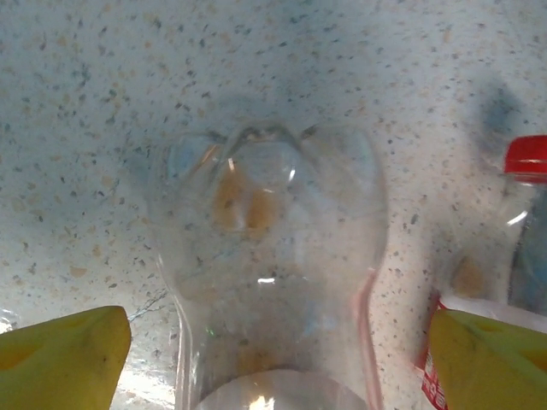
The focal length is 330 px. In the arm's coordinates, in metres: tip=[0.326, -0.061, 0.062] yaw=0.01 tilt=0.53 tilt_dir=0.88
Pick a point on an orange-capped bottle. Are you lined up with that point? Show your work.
Orange-capped bottle: pixel (269, 222)
Where the gripper would land: (236, 277)
Gap right in the image ~ 0.013 m
Gap up in the image ~ 0.024 m
Image right, in the arm's axes = (cos(yaw), sin(yaw)) = (cos(0.01), sin(0.01)) = (1.000, 0.010)
Image up, in the arm's axes = (-sin(yaw), cos(yaw)) = (-0.010, 1.000)
Move = gap right * image right + gap up * image up = 0.013 * (1.000, 0.010) + 0.024 * (-0.010, 1.000) = (0.013, 0.024) m
New position = tip + move = (0.326, -0.061) + (0.013, 0.024) = (0.339, -0.037) m
Distance to move = sqrt(0.013**2 + 0.024**2) = 0.027 m
Lined up (within 0.02 m)? 0.027 >= 0.02, so no
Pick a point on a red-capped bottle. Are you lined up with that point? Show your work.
Red-capped bottle: pixel (513, 248)
Where the gripper would land: (236, 277)
Gap right in the image ~ 0.164 m
Gap up in the image ~ 0.002 m
Image right, in the arm's axes = (cos(yaw), sin(yaw)) = (cos(0.01), sin(0.01)) = (1.000, 0.010)
Image up, in the arm's axes = (-sin(yaw), cos(yaw)) = (-0.010, 1.000)
Move = gap right * image right + gap up * image up = 0.164 * (1.000, 0.010) + 0.002 * (-0.010, 1.000) = (0.164, 0.004) m
New position = tip + move = (0.326, -0.061) + (0.164, 0.004) = (0.490, -0.057) m
Distance to move = sqrt(0.164**2 + 0.004**2) = 0.164 m
Lined up (within 0.02 m)? 0.164 >= 0.02, so no
